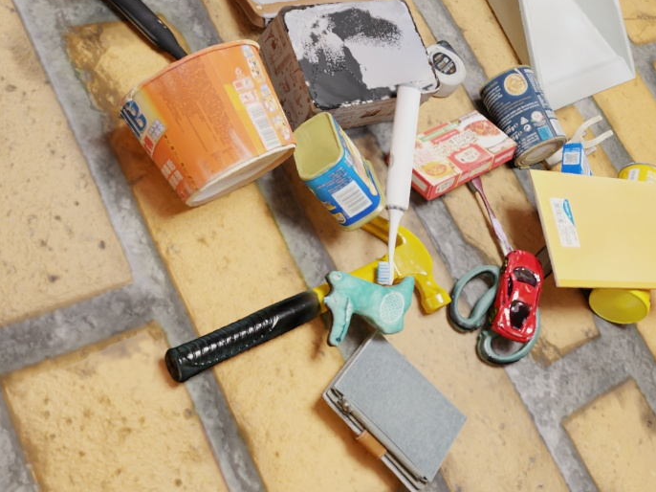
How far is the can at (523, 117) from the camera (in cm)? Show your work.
Opposite edges: (500, 73), (544, 160)
Actual span: about 12.4 cm
Span in pixels = sqrt((544 - 500)^2 + (160 - 73)^2) = 97 px
Focal length: about 880 px
Distance = focal length * actual span / span in pixels = 880 * 12.4 / 97 = 112.5 cm
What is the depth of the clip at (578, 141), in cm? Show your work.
Opposite edges: (545, 167), (603, 117)
Actual span: about 10.0 cm
Span in pixels = sqrt((603 - 545)^2 + (167 - 117)^2) = 77 px
Distance = focal length * actual span / span in pixels = 880 * 10.0 / 77 = 114.3 cm
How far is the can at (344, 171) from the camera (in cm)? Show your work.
Opposite edges: (299, 126), (373, 219)
Actual span: about 12.3 cm
Span in pixels = sqrt((373 - 299)^2 + (219 - 126)^2) = 119 px
Distance = focal length * actual span / span in pixels = 880 * 12.3 / 119 = 91.0 cm
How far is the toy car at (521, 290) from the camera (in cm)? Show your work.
Opposite edges: (524, 250), (510, 340)
Actual span: about 10.1 cm
Span in pixels = sqrt((524 - 510)^2 + (340 - 250)^2) = 91 px
Distance = focal length * actual span / span in pixels = 880 * 10.1 / 91 = 97.7 cm
